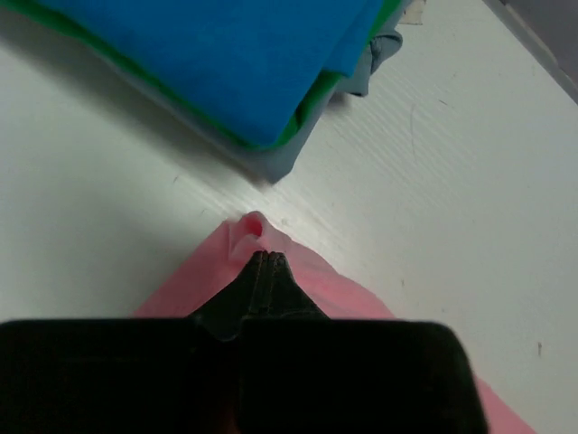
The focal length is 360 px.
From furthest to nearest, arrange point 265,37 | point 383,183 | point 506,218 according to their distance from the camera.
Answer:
point 506,218, point 383,183, point 265,37

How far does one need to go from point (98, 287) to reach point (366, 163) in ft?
0.603

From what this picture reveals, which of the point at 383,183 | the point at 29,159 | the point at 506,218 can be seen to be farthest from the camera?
the point at 506,218

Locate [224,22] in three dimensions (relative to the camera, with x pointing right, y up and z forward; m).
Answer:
(-0.019, 0.066, 0.117)

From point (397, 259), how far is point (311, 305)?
0.561 ft

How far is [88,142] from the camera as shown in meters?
0.203

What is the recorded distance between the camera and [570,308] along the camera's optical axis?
0.906ft

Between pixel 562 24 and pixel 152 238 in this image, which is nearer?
pixel 152 238

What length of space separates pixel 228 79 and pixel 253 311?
0.079 m

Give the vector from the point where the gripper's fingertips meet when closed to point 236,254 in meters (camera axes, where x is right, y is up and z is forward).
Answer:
(-0.022, -0.004, 0.064)

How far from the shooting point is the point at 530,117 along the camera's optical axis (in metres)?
0.272

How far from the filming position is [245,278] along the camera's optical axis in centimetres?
11.0

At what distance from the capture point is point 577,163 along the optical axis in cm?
28.2

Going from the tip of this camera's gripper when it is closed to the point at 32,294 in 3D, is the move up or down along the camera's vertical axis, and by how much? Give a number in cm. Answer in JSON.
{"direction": "down", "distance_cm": 2.4}

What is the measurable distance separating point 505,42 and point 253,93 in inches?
9.93

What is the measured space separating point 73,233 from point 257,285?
14.8cm

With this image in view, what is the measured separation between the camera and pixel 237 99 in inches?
4.83

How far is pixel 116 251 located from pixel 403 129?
0.665 feet

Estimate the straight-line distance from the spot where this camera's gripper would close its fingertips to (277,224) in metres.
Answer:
0.078

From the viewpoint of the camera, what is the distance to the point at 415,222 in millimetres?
248

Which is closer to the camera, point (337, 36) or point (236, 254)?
point (337, 36)

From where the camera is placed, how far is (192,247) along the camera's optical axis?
214mm

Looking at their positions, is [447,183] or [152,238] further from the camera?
[447,183]

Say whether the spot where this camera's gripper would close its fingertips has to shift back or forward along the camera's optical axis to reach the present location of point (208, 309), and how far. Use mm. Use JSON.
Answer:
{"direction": "back", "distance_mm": 63}

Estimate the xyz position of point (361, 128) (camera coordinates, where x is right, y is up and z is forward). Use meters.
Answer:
(0.054, 0.062, 0.240)

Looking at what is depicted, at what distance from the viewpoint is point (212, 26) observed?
11.7 cm

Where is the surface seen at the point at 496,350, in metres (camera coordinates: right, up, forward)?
(0.159, -0.096, 0.260)
